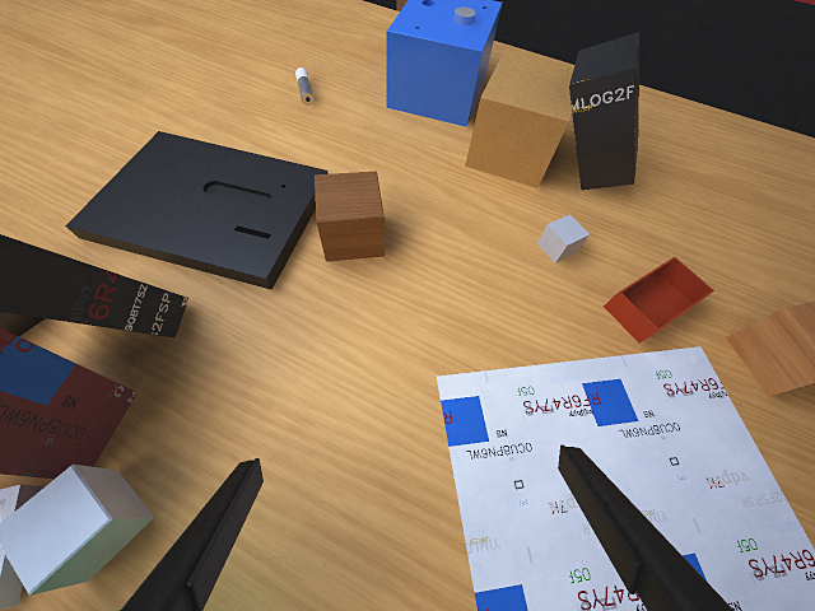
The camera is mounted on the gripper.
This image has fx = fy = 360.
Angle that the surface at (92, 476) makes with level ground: 90°
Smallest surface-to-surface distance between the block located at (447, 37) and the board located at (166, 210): 0.13 m
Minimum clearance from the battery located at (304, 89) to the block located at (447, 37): 0.08 m
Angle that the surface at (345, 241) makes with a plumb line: 0°
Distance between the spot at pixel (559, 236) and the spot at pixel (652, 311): 0.10 m
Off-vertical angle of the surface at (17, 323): 0°
